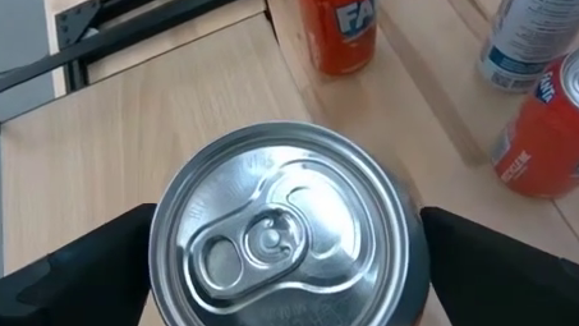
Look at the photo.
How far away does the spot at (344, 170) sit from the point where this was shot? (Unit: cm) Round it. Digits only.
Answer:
9
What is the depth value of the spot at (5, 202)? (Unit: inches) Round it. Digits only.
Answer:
9
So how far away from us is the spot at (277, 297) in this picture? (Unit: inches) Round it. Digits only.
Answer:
3
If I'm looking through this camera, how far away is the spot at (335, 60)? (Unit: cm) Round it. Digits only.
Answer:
38
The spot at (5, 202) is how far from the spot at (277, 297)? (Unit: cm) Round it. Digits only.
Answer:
23
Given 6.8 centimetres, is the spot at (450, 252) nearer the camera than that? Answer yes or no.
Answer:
No.
